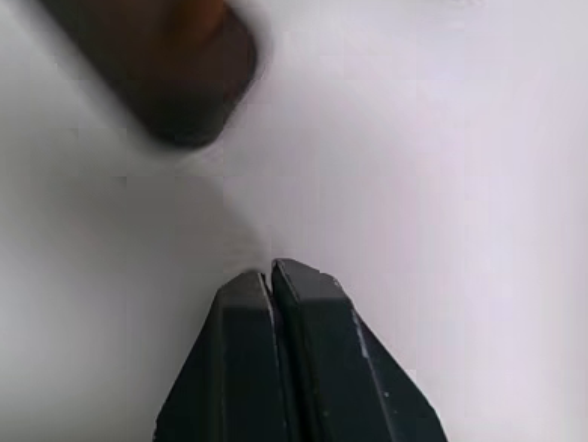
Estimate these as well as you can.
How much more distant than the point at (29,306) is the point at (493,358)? About 1.1 inches.
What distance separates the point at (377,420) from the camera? About 2.5 inches.
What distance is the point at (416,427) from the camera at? About 2.6 inches.
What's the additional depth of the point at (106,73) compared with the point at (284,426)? About 1.7 inches.
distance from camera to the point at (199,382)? About 2.6 inches.
